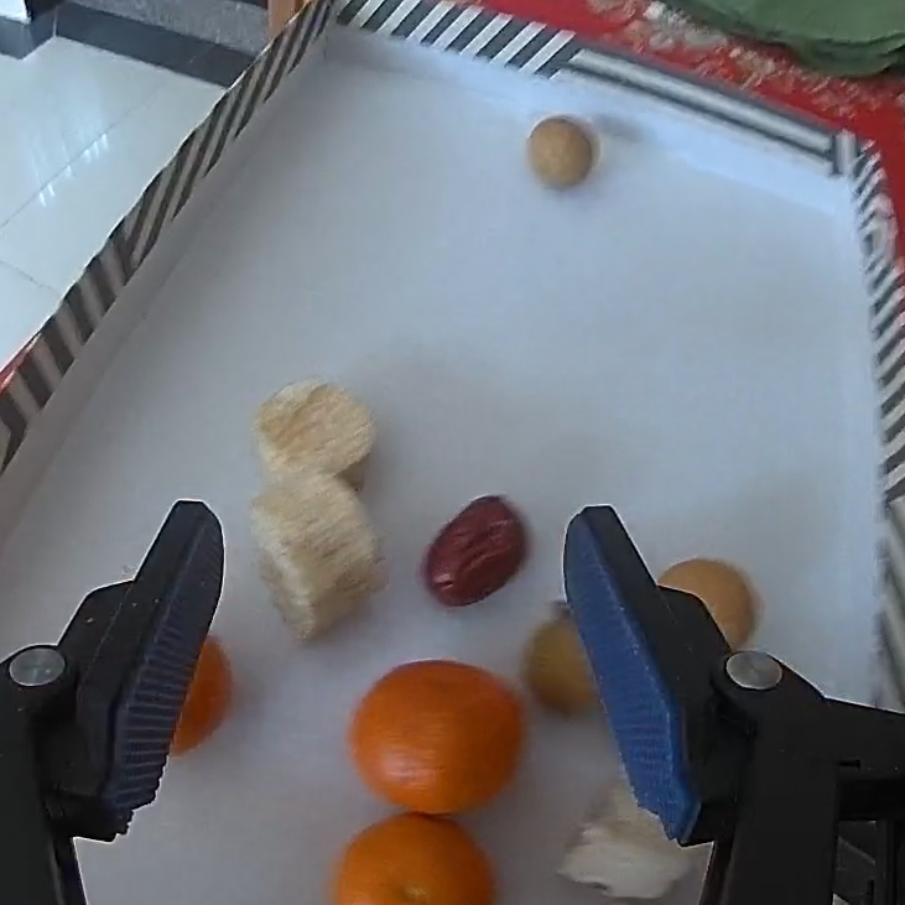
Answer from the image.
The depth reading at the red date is sixteen centimetres.
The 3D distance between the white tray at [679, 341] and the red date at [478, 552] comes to ten centimetres.
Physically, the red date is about three centimetres in length.
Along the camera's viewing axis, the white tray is twenty-three centimetres out.
